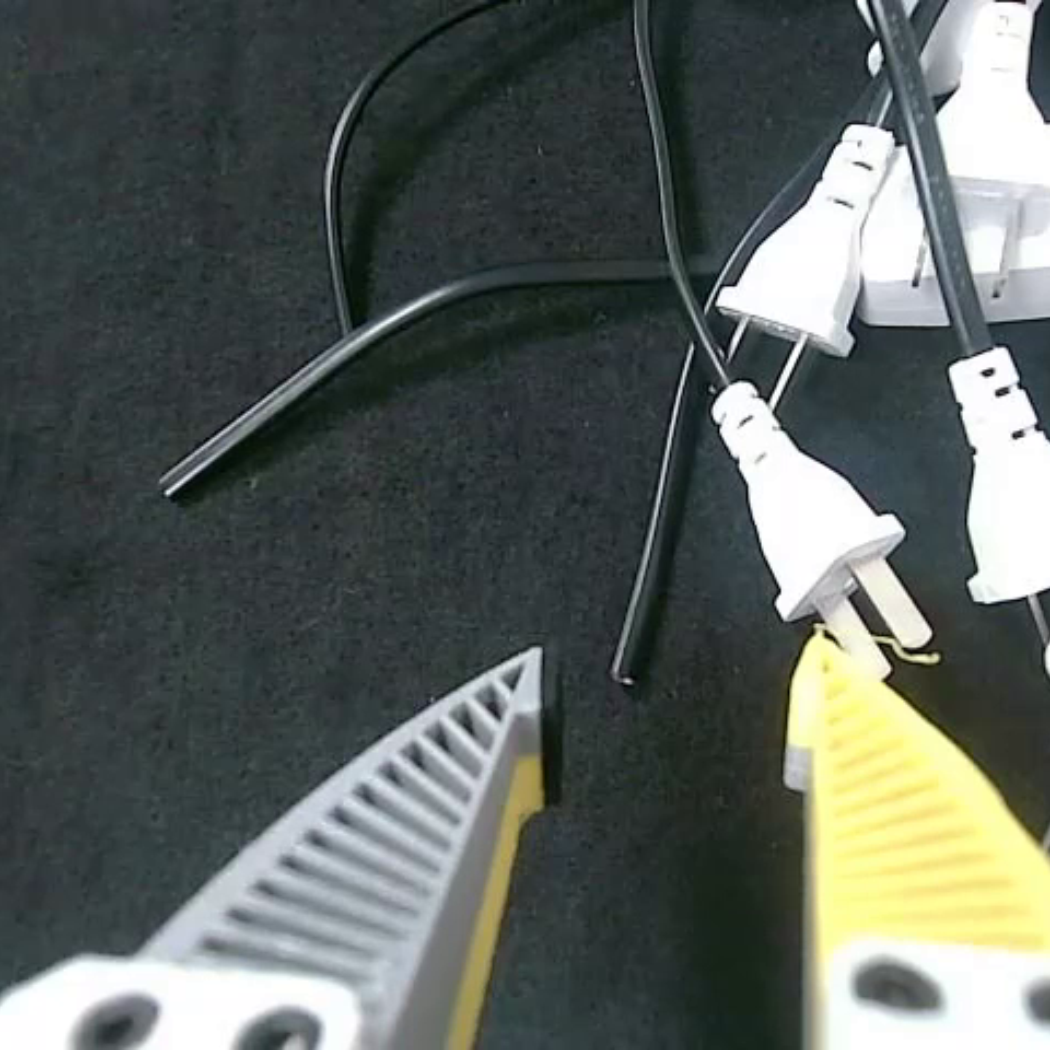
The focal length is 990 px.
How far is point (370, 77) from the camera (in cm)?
20.9
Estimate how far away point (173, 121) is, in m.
0.21
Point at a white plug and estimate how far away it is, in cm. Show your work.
Position in the image: (825, 541)
Endpoints: (761, 546), (871, 510)
Apparent size = sqrt((871 - 761)**2 + (546 - 510)**2) = 116 px
True size ~ 1.8 cm
Distance = focal length * true size / apparent size = 990 * 1.8 / 116 = 15.4 cm
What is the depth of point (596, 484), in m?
0.18
